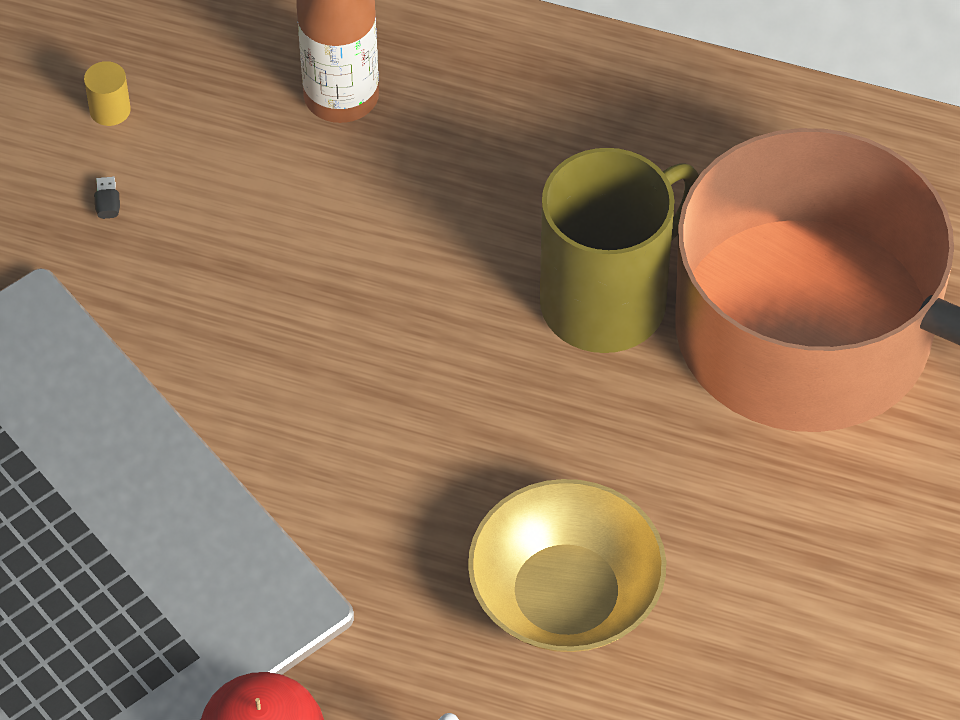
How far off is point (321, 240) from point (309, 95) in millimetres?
109

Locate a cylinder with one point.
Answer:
(107, 93)

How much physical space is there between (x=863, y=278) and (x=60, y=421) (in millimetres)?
523

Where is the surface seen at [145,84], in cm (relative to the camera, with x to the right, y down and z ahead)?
(-22.6, -18.6, 216.5)

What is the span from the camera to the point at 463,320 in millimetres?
2057

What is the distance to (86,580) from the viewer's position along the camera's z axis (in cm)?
193.6

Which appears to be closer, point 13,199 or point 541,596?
point 541,596

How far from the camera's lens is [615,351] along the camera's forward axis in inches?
80.38

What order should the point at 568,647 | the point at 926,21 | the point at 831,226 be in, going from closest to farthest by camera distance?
the point at 568,647 → the point at 831,226 → the point at 926,21

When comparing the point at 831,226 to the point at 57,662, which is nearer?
the point at 57,662

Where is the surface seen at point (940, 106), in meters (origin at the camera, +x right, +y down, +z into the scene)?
(0.310, -0.170, 2.152)

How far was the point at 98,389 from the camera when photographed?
6.606ft

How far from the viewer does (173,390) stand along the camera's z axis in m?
2.027

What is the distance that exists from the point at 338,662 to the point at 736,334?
0.312m

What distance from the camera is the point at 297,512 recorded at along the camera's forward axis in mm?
1977

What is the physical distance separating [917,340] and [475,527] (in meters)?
0.295

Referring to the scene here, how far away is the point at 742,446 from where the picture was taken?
2.003 metres

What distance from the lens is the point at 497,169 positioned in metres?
2.124

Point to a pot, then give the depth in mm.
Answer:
[812, 278], 2069 mm
